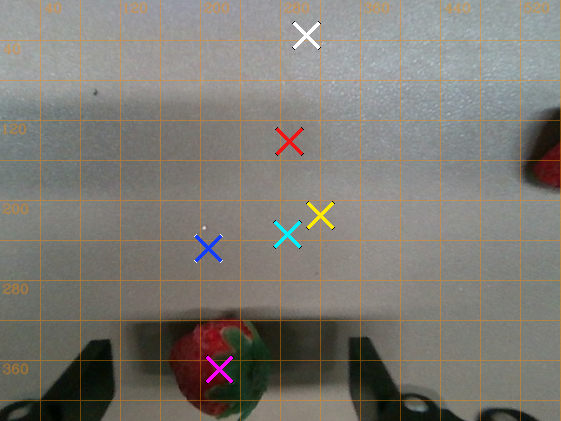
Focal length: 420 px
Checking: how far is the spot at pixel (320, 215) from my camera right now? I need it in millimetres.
147 millimetres
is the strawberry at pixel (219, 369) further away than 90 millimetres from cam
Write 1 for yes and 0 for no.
1
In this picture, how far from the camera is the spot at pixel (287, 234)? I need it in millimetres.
148 millimetres
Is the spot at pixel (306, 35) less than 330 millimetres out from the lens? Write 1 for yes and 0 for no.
1
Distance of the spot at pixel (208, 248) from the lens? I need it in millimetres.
148 millimetres
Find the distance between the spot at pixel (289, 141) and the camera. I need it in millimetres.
140 millimetres
